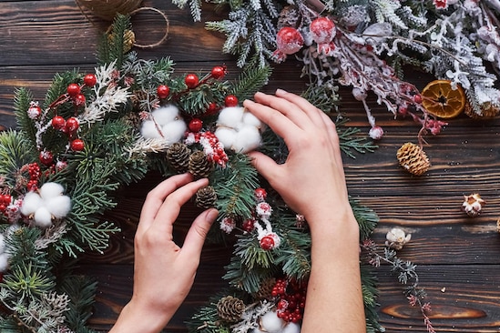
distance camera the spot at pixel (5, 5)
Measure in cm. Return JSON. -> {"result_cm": 110.1}
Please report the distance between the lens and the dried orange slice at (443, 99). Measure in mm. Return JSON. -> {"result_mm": 1054}
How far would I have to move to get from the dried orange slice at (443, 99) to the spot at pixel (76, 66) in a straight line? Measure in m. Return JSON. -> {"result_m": 0.464}
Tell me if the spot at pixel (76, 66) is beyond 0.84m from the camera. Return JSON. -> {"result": true}
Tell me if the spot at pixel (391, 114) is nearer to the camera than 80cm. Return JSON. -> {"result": false}
